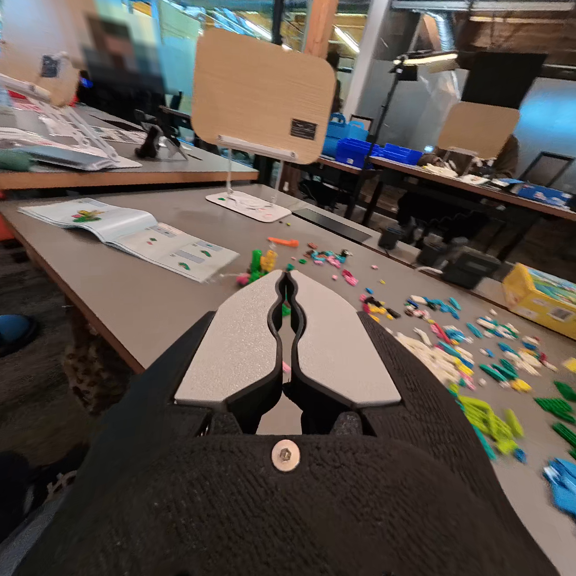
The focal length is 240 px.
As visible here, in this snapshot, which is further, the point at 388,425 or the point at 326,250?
the point at 326,250

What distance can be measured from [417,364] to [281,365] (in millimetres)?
42

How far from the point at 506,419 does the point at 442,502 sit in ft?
1.188

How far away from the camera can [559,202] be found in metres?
1.429

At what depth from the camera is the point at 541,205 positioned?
4.244 feet

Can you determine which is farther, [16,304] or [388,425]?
[16,304]

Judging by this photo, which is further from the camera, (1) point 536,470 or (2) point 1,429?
(2) point 1,429

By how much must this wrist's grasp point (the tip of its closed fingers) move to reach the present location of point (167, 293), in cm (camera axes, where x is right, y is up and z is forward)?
(-17.3, -1.6, 20.3)

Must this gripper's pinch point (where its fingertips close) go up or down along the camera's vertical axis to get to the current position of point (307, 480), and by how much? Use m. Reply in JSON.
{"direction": "down", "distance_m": 0.045}

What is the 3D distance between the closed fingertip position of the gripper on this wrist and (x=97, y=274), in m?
0.344

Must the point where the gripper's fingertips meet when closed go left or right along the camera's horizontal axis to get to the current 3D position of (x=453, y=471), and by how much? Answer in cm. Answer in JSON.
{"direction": "right", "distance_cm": 3.5}

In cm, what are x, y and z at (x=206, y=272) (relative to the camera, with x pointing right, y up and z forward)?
(-13.9, 2.6, 41.0)

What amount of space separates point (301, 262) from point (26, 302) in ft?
4.668

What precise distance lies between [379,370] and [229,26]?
623.5 cm

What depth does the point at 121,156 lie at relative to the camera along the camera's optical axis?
0.725 metres

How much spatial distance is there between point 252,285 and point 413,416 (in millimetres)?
78

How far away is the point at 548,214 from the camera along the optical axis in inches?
52.67

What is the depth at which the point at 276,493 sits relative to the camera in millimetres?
45

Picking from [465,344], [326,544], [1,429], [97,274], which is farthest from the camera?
[1,429]

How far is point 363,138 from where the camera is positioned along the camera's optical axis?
228.0 centimetres

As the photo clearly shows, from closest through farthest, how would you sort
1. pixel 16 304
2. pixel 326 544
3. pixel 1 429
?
pixel 326 544, pixel 1 429, pixel 16 304

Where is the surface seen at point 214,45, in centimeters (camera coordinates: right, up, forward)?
(-17.0, 56.3, 56.1)

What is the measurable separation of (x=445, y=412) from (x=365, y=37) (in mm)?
4679

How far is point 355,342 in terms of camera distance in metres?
0.082

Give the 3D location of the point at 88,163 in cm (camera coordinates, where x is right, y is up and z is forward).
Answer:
(-44.8, 27.9, 54.1)

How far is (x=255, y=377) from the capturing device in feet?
0.231

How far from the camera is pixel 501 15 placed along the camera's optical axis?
2.658 metres
